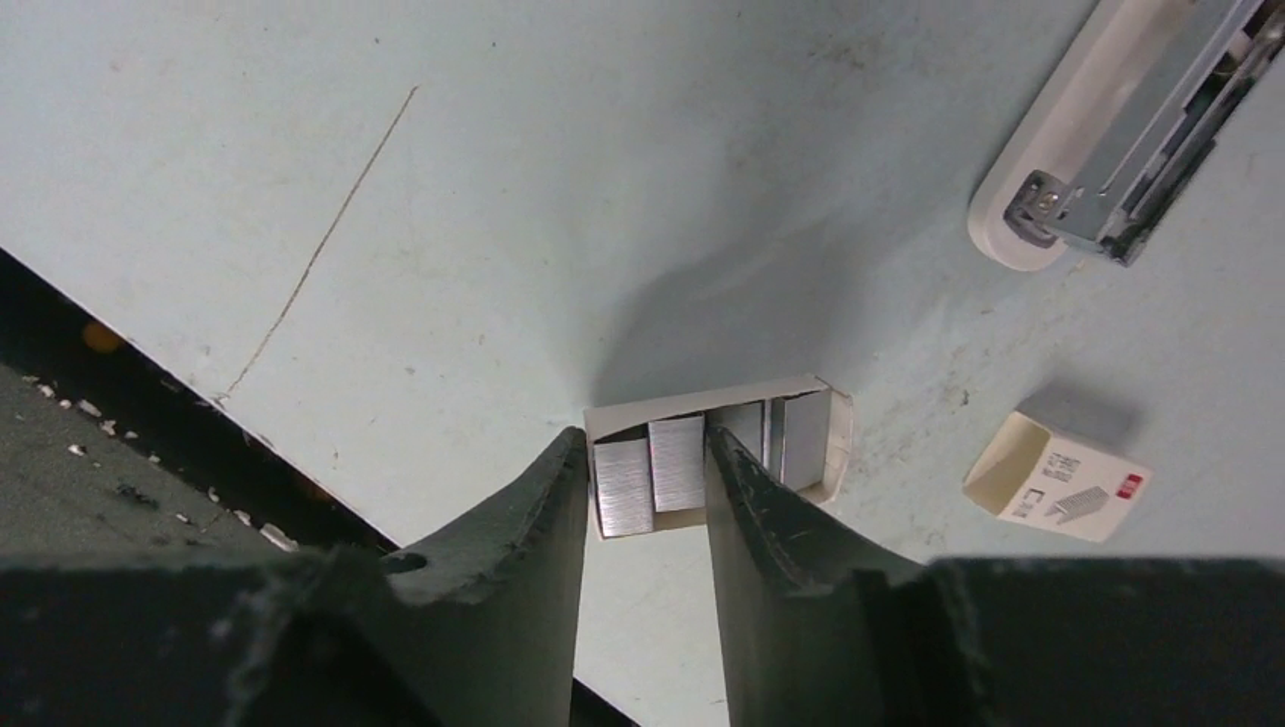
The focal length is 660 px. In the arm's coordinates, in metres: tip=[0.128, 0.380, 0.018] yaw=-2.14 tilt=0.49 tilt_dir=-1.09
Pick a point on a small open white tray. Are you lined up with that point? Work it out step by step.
Small open white tray: pixel (705, 397)
Where the gripper would land: (644, 442)
Gap right in the picture ≈ 0.016 m
Gap up in the picture ≈ 0.008 m
Picture right, in the arm's axes = (cos(yaw), sin(yaw)) = (cos(-2.14), sin(-2.14)) = (-0.539, -0.842)
Picture up, in the arm's axes = (-sin(yaw), cos(yaw)) = (0.842, -0.539)
Move = gap right × picture right + gap up × picture up = 0.016 × (-0.539, -0.842) + 0.008 × (0.842, -0.539) = (-0.002, -0.018) m
Goal = tip + move = (0.128, 0.380) + (-0.002, -0.018) = (0.126, 0.362) m
Length of the move = √((-0.002)² + (-0.018)²) = 0.018 m
Lined up (within 0.02 m)? 0.018 < 0.02, so yes
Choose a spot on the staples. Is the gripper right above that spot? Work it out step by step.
Staples: pixel (678, 462)
Where the gripper would land: (644, 442)
Gap right in the picture ≈ 0.007 m
Gap up in the picture ≈ -0.003 m
Picture right, in the arm's axes = (cos(yaw), sin(yaw)) = (cos(-2.14), sin(-2.14)) = (-0.539, -0.842)
Picture up, in the arm's axes = (-sin(yaw), cos(yaw)) = (0.842, -0.539)
Move = gap right × picture right + gap up × picture up = 0.007 × (-0.539, -0.842) + (-0.003) × (0.842, -0.539) = (-0.006, -0.004) m
Goal = tip + move = (0.128, 0.380) + (-0.006, -0.004) = (0.122, 0.376) m
Length of the move = √((-0.006)² + (-0.004)²) = 0.007 m
Lined up (within 0.02 m)? 0.007 < 0.02, so yes
